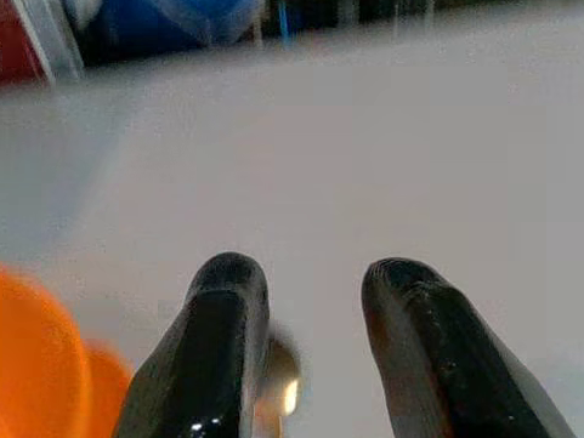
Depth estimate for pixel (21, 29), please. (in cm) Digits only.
65.0
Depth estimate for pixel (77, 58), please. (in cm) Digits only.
70.5
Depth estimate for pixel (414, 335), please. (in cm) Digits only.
7.4
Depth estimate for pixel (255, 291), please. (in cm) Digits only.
8.7
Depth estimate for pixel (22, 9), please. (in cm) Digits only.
64.1
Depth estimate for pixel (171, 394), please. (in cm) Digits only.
6.0
